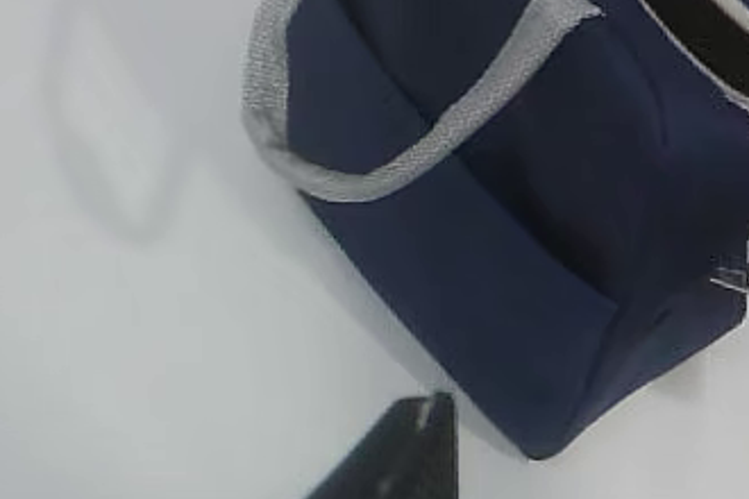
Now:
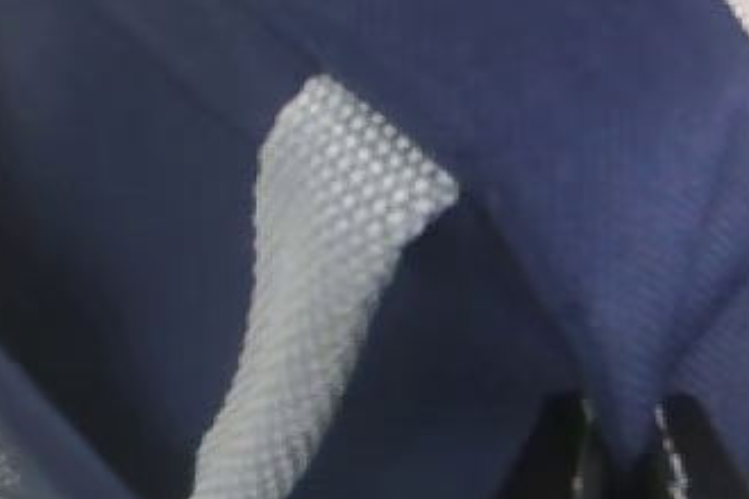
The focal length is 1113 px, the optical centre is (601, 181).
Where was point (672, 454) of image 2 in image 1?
on the gripper
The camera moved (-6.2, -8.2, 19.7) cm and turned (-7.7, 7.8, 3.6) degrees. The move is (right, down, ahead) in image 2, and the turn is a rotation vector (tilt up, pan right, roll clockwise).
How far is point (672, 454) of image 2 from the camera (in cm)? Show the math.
Same point in image 1: it moves with the camera, so can't triangulate
Estimated depth: about 10.0 cm
